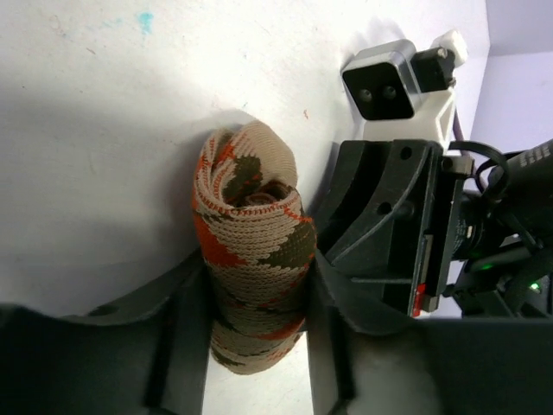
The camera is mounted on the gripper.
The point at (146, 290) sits 9 cm from the camera.
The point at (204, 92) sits 13 cm from the camera.
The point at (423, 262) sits 19 cm from the camera.
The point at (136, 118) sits 11 cm from the camera.
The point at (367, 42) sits 24 cm from the camera.
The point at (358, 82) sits 21 cm from the camera.
